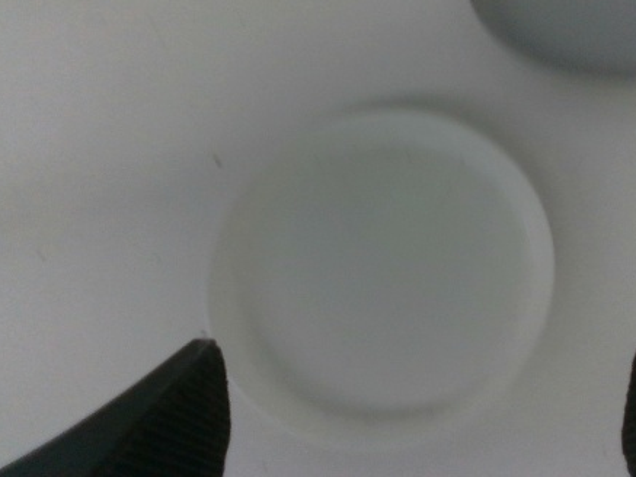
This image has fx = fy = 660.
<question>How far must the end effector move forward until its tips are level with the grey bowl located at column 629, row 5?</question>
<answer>30.2 cm from the fingertips.</answer>
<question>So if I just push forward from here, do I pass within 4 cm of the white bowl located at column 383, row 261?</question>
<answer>No.</answer>
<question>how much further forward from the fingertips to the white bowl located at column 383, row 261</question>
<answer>22.9 cm or so.</answer>
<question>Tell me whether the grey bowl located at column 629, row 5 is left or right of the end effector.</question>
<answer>It's right for the grey bowl located at column 629, row 5.</answer>
